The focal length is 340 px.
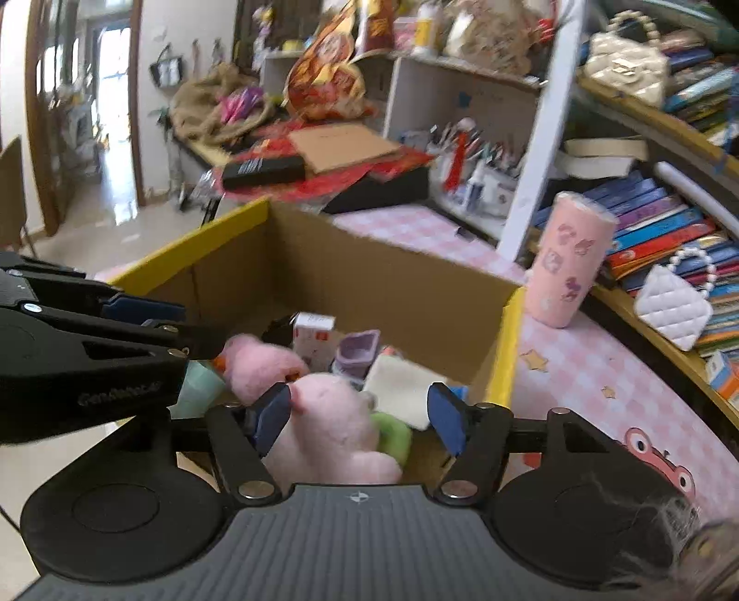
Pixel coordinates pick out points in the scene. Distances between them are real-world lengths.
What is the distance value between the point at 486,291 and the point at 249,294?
0.726 ft

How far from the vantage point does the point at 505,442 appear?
7.5cm

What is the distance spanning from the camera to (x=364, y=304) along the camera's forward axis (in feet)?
1.030

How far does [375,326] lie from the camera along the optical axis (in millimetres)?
322

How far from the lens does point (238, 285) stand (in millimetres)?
310

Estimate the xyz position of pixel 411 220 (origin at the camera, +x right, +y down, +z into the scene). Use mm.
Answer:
(94, -156, 599)

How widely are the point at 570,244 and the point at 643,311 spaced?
0.188m

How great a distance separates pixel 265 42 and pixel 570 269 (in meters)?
2.023

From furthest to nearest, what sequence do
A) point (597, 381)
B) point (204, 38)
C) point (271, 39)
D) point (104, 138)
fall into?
1. point (104, 138)
2. point (204, 38)
3. point (271, 39)
4. point (597, 381)

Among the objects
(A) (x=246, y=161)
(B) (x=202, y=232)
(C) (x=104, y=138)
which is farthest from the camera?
(C) (x=104, y=138)

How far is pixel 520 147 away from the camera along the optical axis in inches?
27.21

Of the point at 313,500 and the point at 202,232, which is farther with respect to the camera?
the point at 202,232

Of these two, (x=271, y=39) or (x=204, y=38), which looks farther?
(x=204, y=38)

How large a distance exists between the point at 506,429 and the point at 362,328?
25.5 centimetres

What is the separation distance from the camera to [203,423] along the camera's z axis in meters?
0.086

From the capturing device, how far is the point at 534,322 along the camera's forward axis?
0.410 metres

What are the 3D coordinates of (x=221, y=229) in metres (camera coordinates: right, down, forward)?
(-0.111, -0.063, 0.260)

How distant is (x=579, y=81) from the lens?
1.136ft

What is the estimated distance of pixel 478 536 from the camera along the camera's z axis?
0.044m

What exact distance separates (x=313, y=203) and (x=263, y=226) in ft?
0.787

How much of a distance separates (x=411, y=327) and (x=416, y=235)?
0.288 meters

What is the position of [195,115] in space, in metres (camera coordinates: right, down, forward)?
(-0.526, -0.620, 0.900)

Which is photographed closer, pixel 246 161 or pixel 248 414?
pixel 248 414
